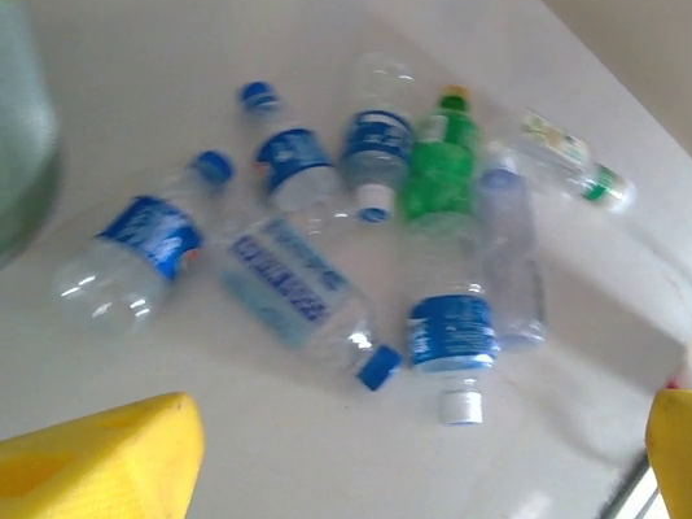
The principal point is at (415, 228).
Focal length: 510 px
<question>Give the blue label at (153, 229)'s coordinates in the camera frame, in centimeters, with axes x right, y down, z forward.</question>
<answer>(-17.0, 0.0, 32.9)</answer>
